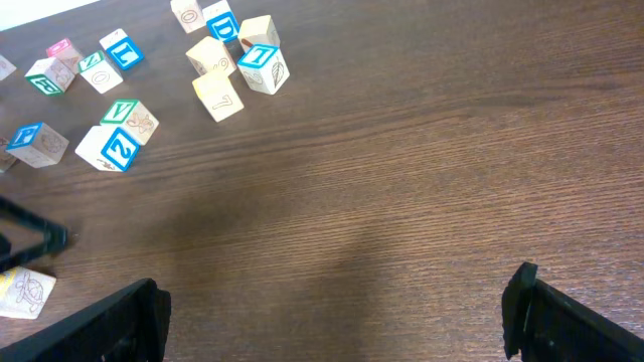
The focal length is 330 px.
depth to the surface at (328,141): 25.8 centimeters
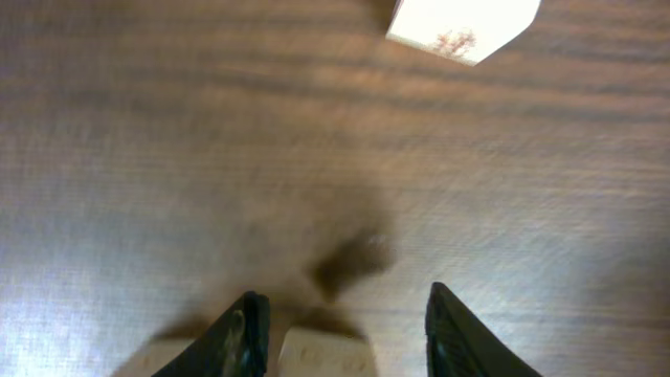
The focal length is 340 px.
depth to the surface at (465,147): 11.3 centimeters
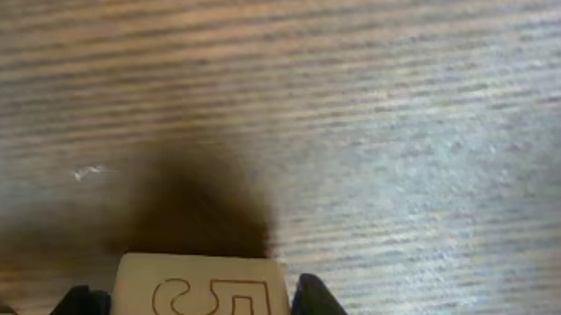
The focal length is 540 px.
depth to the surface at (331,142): 9.9 centimeters
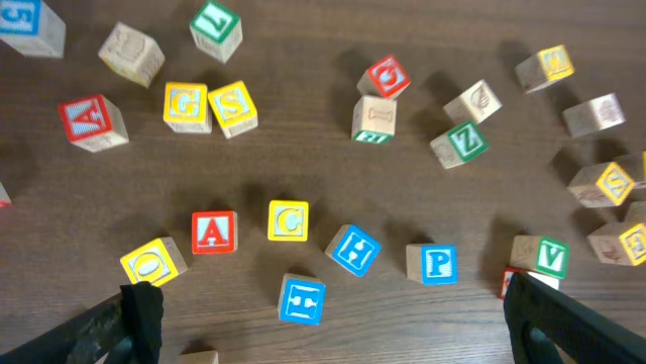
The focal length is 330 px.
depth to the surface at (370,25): 32.1 centimeters
